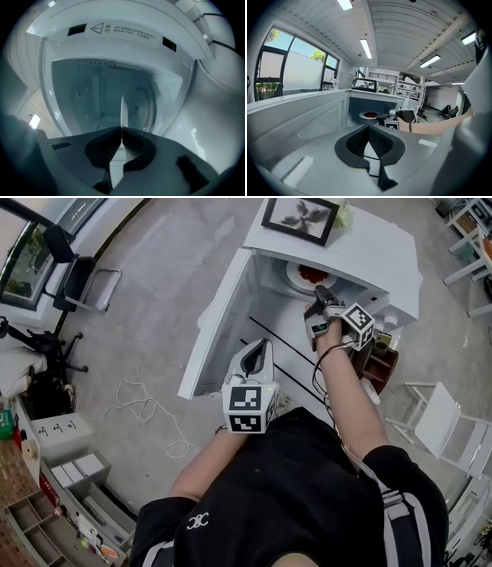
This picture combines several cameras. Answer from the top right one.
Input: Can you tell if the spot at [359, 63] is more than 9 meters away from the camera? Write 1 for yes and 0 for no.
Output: 0
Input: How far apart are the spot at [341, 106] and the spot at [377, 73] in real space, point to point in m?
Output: 5.44 meters.
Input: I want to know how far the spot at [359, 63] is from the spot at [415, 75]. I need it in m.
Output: 4.14 meters.
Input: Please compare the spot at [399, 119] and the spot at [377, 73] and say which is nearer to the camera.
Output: The spot at [399, 119].
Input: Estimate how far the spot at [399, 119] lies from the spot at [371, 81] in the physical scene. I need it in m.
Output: 0.29 meters.
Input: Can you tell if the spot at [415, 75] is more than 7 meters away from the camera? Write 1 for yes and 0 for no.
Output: 0
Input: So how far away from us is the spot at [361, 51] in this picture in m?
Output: 2.53 meters.
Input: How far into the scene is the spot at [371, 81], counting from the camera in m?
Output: 0.39 meters.
